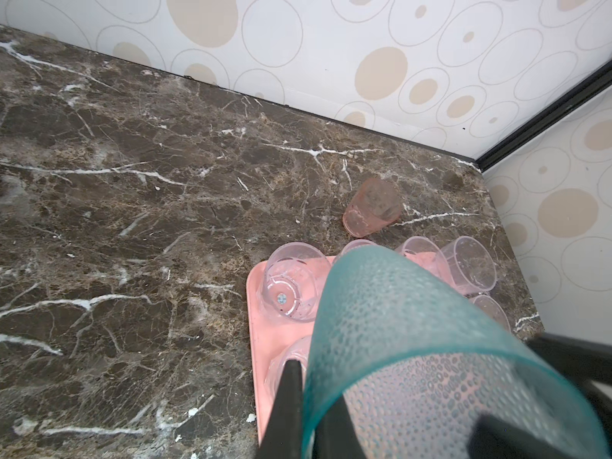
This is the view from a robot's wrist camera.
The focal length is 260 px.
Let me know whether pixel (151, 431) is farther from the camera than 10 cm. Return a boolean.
true
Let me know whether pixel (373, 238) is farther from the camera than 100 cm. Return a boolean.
false
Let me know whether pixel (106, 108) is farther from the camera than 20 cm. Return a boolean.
true
